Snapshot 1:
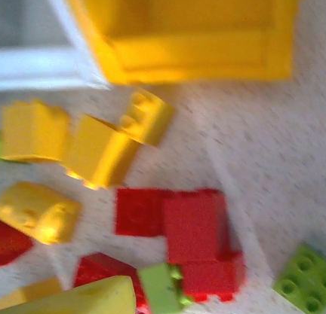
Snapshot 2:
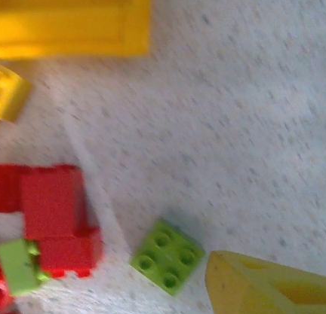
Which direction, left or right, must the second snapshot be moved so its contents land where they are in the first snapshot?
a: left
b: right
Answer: b
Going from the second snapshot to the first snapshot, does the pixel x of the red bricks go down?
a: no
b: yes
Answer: a
